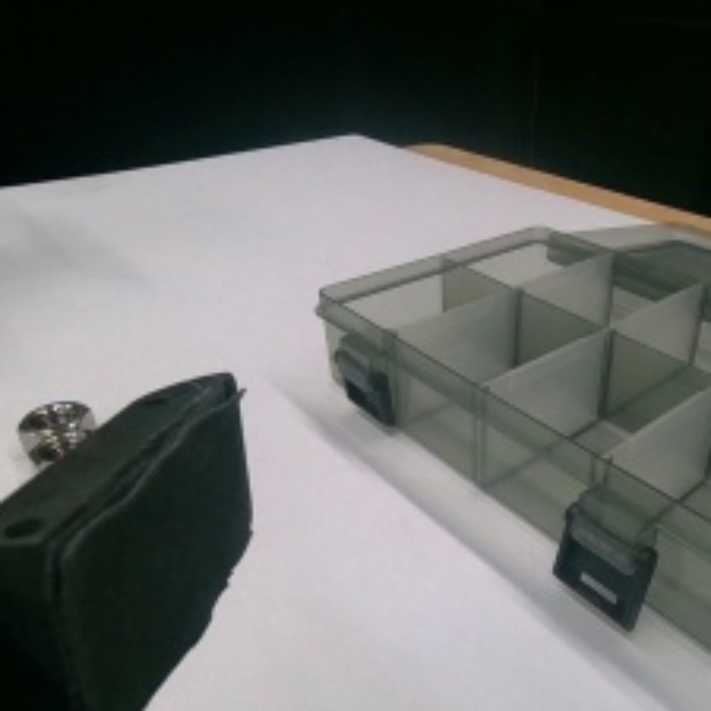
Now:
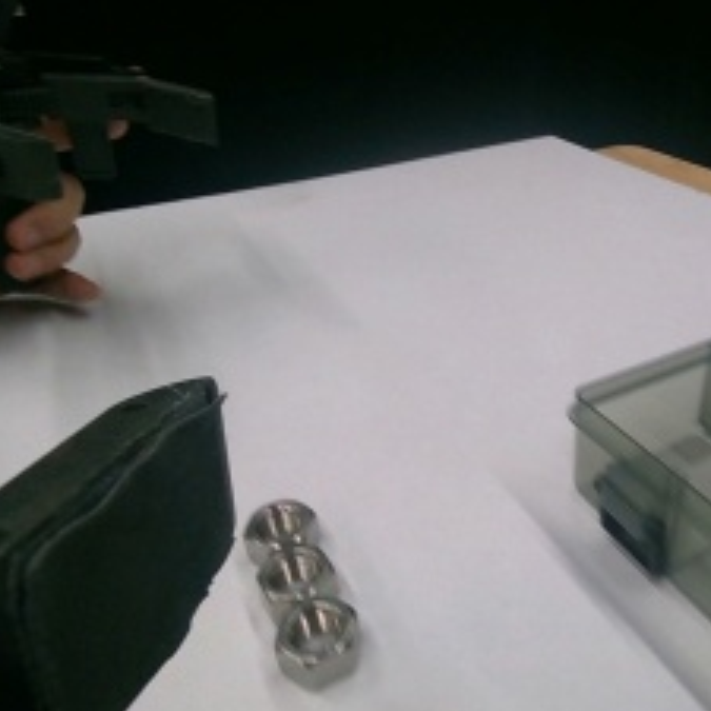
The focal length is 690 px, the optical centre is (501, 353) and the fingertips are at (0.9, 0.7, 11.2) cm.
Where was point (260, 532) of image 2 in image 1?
[35, 425]
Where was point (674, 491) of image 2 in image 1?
[389, 347]
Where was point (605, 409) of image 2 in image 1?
[351, 305]
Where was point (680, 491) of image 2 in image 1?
[393, 345]
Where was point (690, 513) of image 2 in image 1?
[406, 364]
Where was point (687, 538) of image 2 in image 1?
[411, 389]
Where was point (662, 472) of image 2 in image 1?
[379, 334]
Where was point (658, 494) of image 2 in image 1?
[379, 352]
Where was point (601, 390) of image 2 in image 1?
[346, 290]
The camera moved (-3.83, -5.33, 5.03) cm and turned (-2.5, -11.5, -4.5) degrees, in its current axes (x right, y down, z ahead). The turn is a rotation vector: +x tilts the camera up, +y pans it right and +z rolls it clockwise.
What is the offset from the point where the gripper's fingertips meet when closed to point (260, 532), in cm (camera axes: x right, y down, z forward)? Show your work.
Match in image 1: (35, 425)
Lens distortion: small
With the camera's turn undone = (35, 425) rotated by (2.5, 11.5, 4.5) degrees = (213, 361)
Shift in y = 361 - 532 = -171 px
Pixels from centre = 361 - 353 = 8 px
Depth = (focal length × move down - pixels from centre × move ahead) / shift = (690 × (-5.33) - 8 × 5.03) / (-171) = (-3677.7 - 40.24) / (-171) = -3717.94 / (-171) = 21.7 cm
Right of the camera = (x - centre x) × depth / focal length = (260 - 501) × 21.7 / 690 = -7.6 cm
Down from the camera = (y - centre y) × depth / focal length = (532 - 353) × 21.7 / 690 = 5.6 cm
From the fingertips = (right, down, depth) - fingertips = (-7.6, 5.6, 21.7) - (0.9, 0.7, 11.2) = (-8.5, 4.9, 10.5) cm
Between the fingers? no
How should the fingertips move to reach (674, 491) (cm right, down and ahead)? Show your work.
Match in image 1: (389, 347)
Lens distortion: small
With the camera's turn undone = (389, 347) rotated by (2.5, 11.5, 4.5) degrees = (530, 314)
Shift in y = 314 - 491 = -177 px
Pixels from centre = 314 - 353 = -39 px
Depth = (focal length × move down - pixels from centre × move ahead) / shift = (690 × (-5.33) - (-39) × 5.03) / (-177) = (-3677.7 - (-196.17)) / (-177) = -3481.53 / (-177) = 19.7 cm
Right of the camera = (x - centre x) × depth / focal length = (674 - 501) × 19.7 / 690 = 4.9 cm
Down from the camera = (y - centre y) × depth / focal length = (491 - 353) × 19.7 / 690 = 3.9 cm
From the fingertips = (right, down, depth) - fingertips = (4.9, 3.9, 19.7) - (0.9, 0.7, 11.2) = (4.0, 3.2, 8.5) cm
Between the fingers? no
